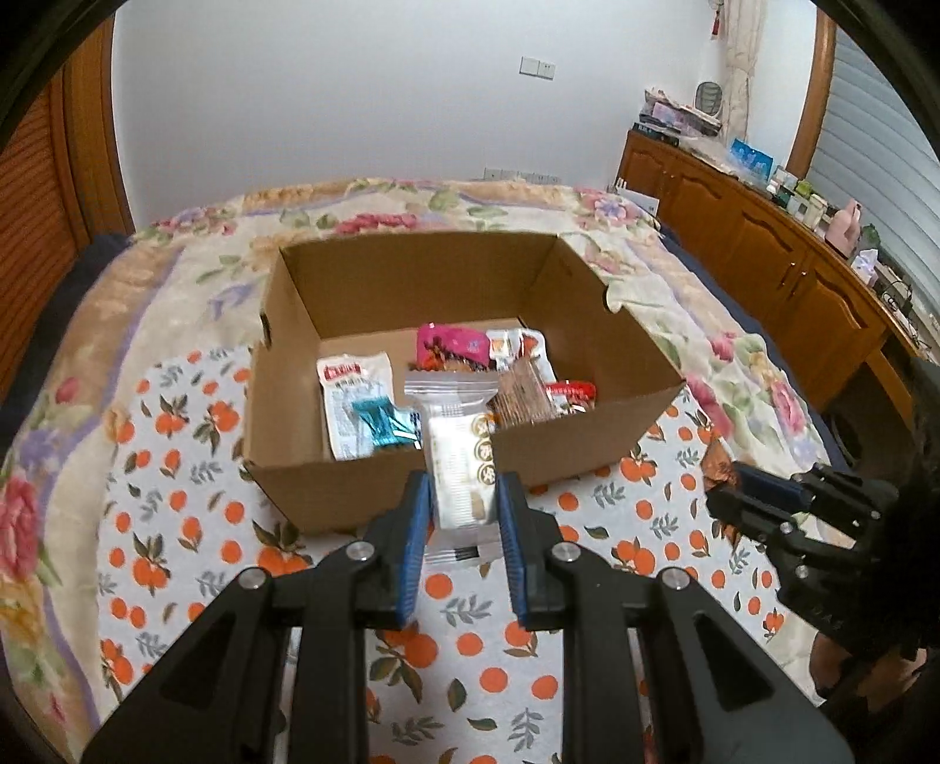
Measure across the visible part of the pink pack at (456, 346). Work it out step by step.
Actual size ≈ 7.7 cm
Edge pixels: (416, 346), (489, 347)
Size in the image = √((489 − 416)² + (347 − 346)²) = 73 px
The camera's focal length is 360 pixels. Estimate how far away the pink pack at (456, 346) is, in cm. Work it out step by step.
Distance from the camera = focal length × actual size / size in the image = 360 × 7.7 / 73 = 38.0 cm
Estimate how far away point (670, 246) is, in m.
0.846
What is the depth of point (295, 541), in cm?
25.0
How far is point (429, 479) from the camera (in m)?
0.122
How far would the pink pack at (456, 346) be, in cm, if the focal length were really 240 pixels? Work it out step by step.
Distance from the camera = focal length × actual size / size in the image = 240 × 7.7 / 73 = 25.3 cm
